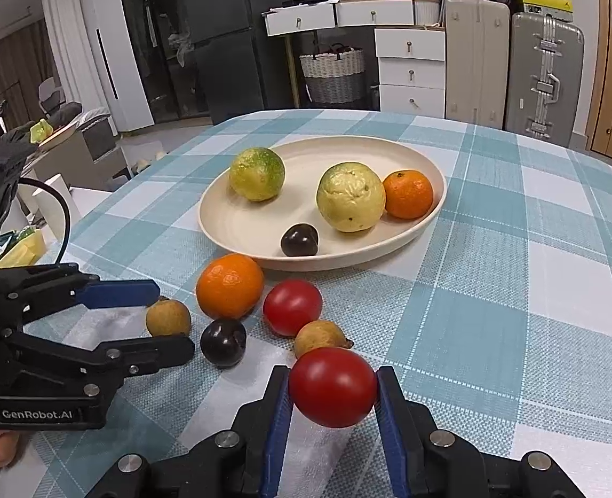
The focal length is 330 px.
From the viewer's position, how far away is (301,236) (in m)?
0.226

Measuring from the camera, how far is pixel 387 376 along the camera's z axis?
4.16 inches

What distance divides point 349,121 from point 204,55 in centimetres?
209.8

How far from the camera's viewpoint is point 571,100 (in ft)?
3.576

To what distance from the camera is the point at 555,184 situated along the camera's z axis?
300 millimetres

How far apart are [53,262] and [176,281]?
0.219 m

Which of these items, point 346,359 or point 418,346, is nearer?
point 346,359

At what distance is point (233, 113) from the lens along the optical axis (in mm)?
2247

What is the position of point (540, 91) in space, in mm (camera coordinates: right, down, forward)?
(1121, -845, 1176)

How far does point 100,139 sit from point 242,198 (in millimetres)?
1760

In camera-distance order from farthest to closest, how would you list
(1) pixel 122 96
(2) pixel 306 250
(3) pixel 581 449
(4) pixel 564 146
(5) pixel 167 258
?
(1) pixel 122 96
(4) pixel 564 146
(5) pixel 167 258
(2) pixel 306 250
(3) pixel 581 449

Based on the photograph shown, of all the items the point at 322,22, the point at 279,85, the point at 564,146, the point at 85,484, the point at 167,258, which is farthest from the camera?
the point at 279,85

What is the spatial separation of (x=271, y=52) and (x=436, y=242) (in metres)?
2.155

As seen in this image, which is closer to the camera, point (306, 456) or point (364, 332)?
point (306, 456)

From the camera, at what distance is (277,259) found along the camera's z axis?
204mm

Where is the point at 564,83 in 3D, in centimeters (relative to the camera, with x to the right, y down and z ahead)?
(120.6, -87.8, 106.1)

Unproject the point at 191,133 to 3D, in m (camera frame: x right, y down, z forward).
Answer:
(-0.948, -0.969, 2.472)

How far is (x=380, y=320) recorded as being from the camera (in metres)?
0.191

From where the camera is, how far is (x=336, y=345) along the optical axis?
0.524 ft

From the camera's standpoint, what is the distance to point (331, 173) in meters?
0.238

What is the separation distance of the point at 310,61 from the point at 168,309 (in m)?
2.012

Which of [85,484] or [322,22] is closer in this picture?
[85,484]

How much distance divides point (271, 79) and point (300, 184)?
2.020 metres
